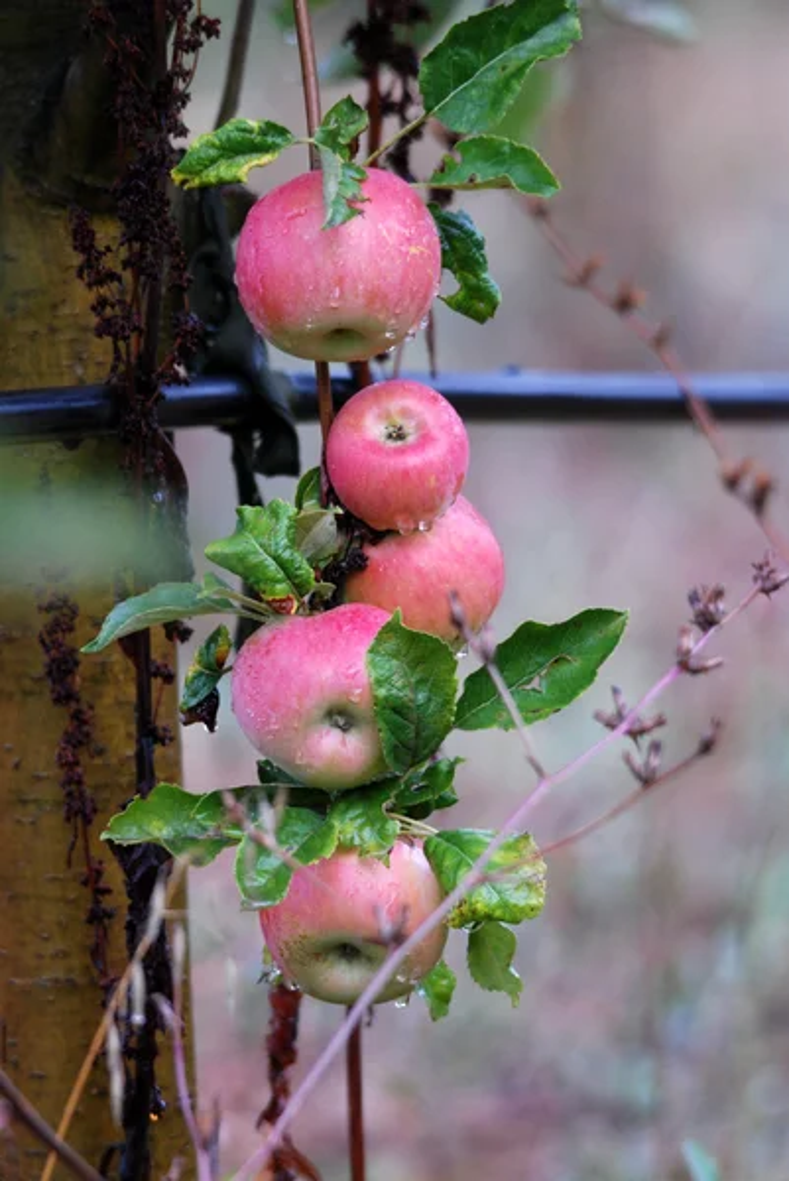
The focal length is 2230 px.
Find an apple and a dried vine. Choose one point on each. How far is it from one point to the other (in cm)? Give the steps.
Apple: at (339, 268), depth ~ 73.0 cm
Dried vine: at (73, 764), depth ~ 87.3 cm
Difference in the image plane ~ 20.4 cm
Depth difference = 87.3 - 73.0 = 14.3 cm
Straight-line distance = sqrt(difference in the image plane**2 + depth difference**2) = sqrt(20.4**2 + 14.3**2) = 24.9 cm
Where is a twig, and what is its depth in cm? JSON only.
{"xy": [453, 902], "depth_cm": 70.6}
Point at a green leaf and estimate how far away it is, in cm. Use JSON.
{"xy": [542, 670], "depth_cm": 76.8}
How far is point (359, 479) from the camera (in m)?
0.75
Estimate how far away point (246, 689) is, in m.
0.75
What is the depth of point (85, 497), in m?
0.90
